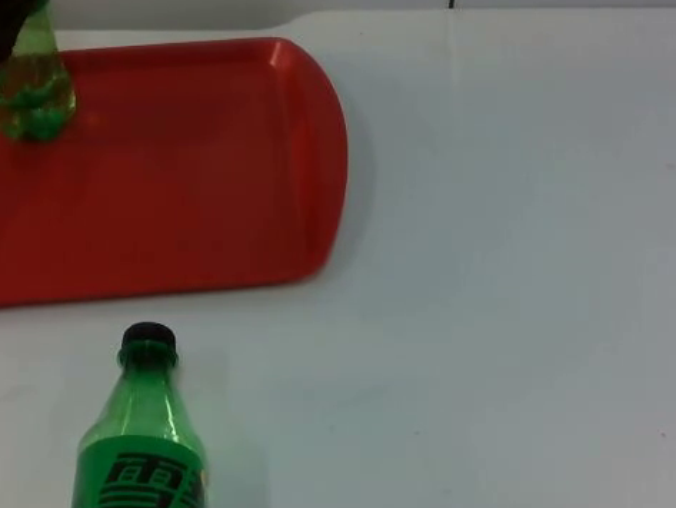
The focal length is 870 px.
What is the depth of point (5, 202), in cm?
58.4
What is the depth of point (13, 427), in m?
0.472
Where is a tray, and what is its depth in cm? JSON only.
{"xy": [197, 171], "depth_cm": 59.6}
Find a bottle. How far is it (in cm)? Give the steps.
Pixel: (140, 478)
Edge pixels: (75, 489), (204, 506)
Size in the image = sqrt((204 - 75)**2 + (506 - 489)**2) = 130 px
Actual size ~ 5.7 cm
Distance = focal length * actual size / size in the image = 870 * 5.7 / 130 = 38.1 cm
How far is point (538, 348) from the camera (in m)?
0.488
